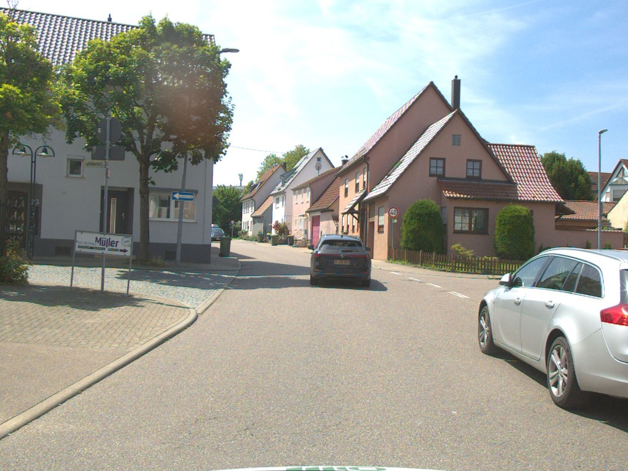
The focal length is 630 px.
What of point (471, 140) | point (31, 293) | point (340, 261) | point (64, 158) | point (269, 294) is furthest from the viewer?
point (471, 140)

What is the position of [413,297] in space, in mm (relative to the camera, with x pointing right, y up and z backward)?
(2512, -1500, -16066)

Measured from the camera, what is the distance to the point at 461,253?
30.2 metres

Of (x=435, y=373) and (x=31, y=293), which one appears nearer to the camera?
(x=435, y=373)

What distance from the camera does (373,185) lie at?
1569 inches

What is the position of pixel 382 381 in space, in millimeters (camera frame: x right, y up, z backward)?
(729, -1472, -6724)

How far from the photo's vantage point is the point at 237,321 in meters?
11.5

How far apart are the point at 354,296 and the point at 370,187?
2480 cm

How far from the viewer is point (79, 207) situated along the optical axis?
24.0 meters

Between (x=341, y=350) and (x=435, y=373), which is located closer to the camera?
(x=435, y=373)

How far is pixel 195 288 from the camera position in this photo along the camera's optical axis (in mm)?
16943

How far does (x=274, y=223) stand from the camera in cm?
7151

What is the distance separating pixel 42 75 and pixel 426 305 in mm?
10349

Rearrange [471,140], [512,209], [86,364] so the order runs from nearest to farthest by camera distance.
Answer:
[86,364], [512,209], [471,140]

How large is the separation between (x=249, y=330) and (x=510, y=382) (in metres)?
4.77

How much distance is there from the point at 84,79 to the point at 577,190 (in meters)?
39.1

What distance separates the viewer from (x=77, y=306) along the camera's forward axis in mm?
11544

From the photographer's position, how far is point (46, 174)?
23683mm

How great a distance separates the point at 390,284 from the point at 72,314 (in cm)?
1122

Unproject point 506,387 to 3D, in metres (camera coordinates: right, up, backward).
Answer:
(2.04, -1.54, -6.77)

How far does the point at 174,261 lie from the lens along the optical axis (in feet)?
82.7

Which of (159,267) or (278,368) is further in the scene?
(159,267)

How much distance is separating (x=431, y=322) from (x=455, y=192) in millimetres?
23181
